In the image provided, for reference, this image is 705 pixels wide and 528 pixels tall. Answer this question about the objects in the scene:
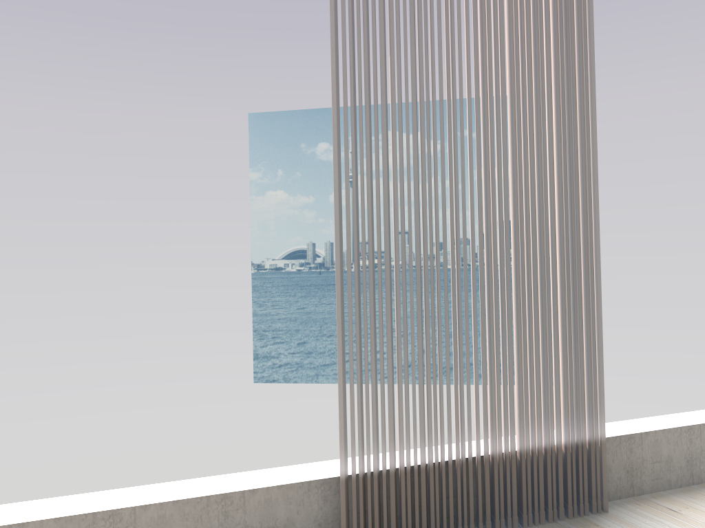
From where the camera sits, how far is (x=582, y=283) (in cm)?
242

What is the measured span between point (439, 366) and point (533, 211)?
69 centimetres

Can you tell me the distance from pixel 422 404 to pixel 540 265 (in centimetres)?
71

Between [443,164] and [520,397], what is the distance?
90 cm

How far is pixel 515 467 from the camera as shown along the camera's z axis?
224 cm

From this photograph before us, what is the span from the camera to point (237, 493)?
1.97 metres

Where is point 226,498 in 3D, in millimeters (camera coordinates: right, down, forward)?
(-405, 751, 1957)

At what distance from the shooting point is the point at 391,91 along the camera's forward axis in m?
2.12

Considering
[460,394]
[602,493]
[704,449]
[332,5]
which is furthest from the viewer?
[704,449]

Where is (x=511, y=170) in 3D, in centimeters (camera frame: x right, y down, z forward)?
(60, -36, 231)

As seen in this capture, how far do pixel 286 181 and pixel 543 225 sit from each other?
31172mm

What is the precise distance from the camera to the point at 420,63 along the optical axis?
215 centimetres

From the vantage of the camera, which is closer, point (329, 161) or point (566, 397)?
point (566, 397)

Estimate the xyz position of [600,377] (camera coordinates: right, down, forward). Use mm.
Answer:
(970, 444, 2394)

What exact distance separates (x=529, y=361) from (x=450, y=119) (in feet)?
3.11

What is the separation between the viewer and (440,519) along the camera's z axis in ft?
7.29

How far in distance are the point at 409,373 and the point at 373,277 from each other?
99.3 feet

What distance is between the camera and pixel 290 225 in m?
32.8

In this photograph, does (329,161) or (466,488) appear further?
(329,161)

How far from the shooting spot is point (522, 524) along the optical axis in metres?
2.26

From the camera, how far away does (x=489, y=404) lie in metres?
2.27

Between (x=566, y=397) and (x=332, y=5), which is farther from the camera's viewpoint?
(x=566, y=397)

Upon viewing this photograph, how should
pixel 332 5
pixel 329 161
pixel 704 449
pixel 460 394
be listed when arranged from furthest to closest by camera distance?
1. pixel 329 161
2. pixel 704 449
3. pixel 460 394
4. pixel 332 5
